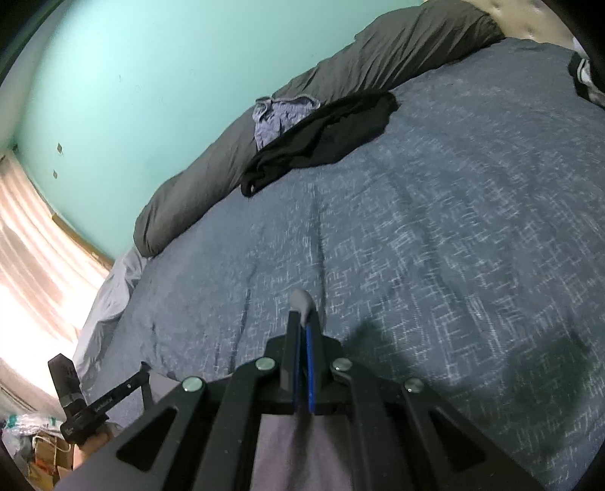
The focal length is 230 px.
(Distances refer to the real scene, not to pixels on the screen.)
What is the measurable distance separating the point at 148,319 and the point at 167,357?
0.279 m

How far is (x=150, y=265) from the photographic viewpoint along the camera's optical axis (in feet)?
3.388

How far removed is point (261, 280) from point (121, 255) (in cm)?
178.5

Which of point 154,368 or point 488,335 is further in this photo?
point 154,368

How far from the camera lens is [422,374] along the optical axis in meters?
0.116

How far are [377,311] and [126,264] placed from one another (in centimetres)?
139.6

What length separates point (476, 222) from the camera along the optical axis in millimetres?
149

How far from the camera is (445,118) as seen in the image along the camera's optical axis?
26.3 centimetres

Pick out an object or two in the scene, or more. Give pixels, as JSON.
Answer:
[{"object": "turquoise wall", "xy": [151, 76]}]

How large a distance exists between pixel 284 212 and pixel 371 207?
18.2 centimetres

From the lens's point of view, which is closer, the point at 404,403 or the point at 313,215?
the point at 404,403

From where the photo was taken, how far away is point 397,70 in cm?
43.8

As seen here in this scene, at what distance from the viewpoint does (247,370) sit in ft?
0.249

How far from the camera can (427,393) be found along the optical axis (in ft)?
0.202

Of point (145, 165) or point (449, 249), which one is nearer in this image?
point (449, 249)

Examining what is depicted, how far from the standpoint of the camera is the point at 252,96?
2.676 feet

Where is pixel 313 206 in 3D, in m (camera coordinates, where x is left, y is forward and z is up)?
(-0.016, 0.334, 0.078)

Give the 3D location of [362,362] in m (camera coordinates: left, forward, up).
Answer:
(-0.042, 0.148, -0.071)
